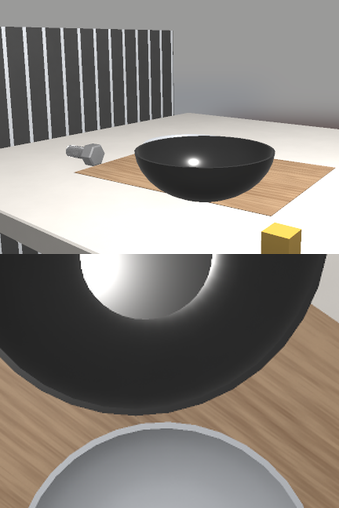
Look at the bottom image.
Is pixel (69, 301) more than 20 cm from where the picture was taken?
yes
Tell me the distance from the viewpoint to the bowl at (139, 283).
I'd estimate 39.7 cm.
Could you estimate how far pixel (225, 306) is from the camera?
Somewhere near 38.9 cm.
